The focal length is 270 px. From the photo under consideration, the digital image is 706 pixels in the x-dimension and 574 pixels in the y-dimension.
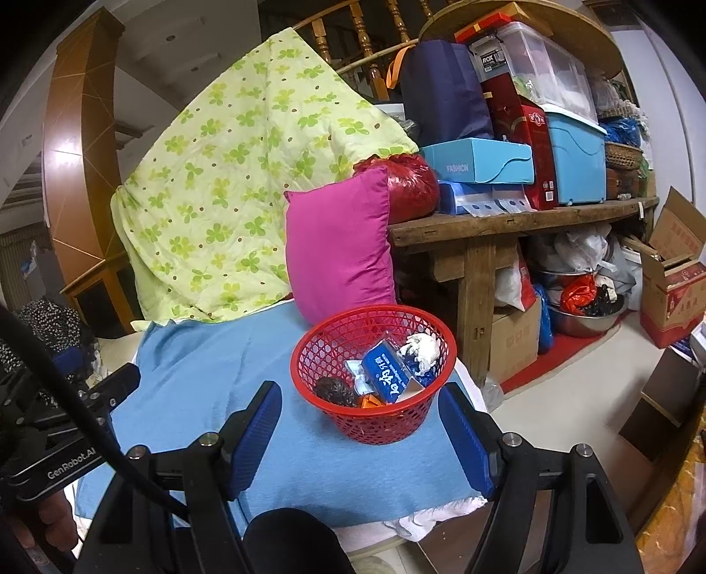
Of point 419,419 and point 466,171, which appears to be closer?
point 419,419

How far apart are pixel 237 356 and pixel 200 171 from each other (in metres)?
0.94

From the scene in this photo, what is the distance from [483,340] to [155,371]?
3.477ft

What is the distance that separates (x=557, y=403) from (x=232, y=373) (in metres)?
1.07

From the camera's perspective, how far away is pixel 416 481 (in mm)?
342

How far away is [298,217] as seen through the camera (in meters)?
0.61

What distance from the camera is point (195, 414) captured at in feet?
1.65

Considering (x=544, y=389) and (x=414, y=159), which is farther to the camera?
(x=544, y=389)

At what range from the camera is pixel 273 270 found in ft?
3.68

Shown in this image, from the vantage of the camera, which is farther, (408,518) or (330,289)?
(330,289)

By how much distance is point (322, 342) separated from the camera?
18.32 inches

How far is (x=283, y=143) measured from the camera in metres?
0.82

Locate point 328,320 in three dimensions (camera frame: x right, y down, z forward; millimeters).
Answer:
(-50, 16, 473)

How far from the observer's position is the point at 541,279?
1037 mm

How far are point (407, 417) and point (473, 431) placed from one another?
0.26 metres

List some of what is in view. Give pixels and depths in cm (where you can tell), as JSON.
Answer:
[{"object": "cluttered wooden table", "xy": [521, 220], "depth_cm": 56.9}, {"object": "blue blanket", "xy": [193, 375], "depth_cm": 65.4}, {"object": "red mesh basket", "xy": [344, 345]}, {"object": "blue packet", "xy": [386, 375], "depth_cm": 35.4}, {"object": "crumpled white tissue", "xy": [421, 345], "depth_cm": 38.2}, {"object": "metal bowl", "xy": [587, 313], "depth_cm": 87.6}]

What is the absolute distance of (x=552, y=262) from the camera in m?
0.96

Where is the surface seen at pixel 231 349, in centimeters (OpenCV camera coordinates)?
(-37.9, 11.4, 74.9)
